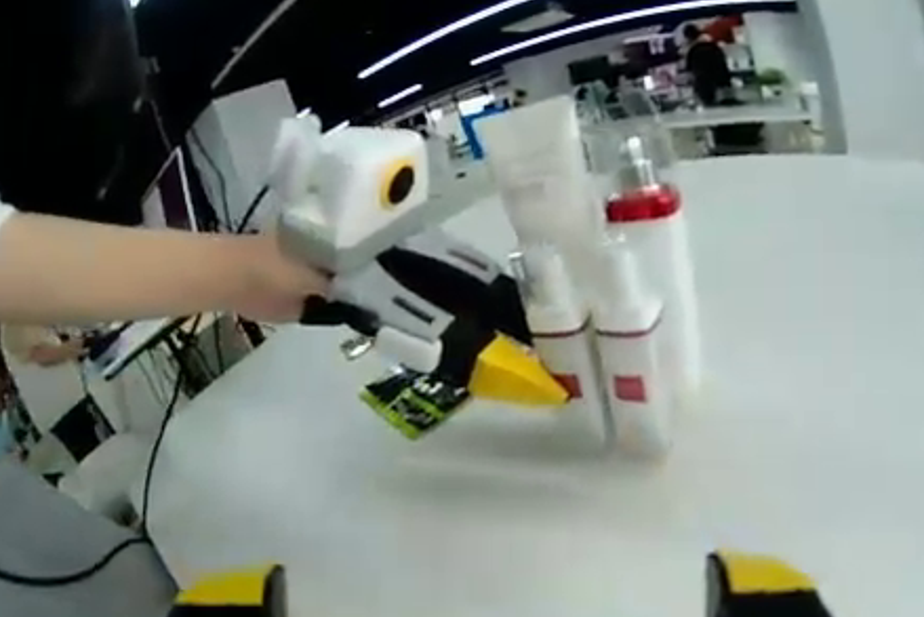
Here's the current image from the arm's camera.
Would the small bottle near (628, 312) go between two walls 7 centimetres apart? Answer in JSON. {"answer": true}
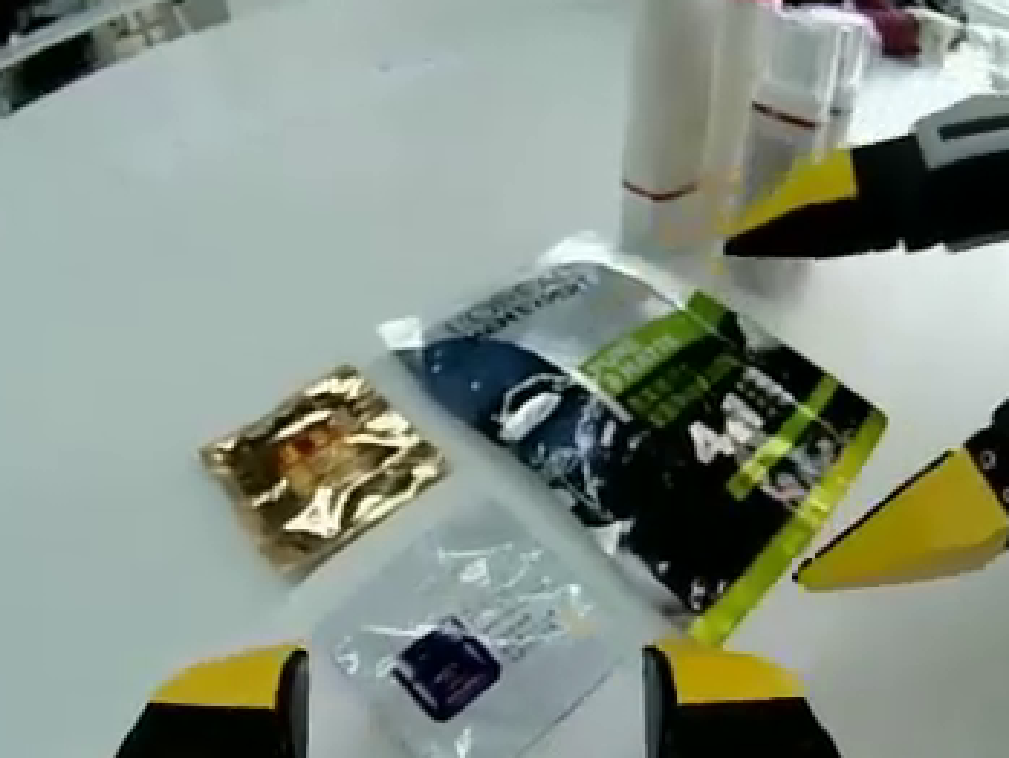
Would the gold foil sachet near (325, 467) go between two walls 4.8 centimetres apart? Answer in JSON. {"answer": false}
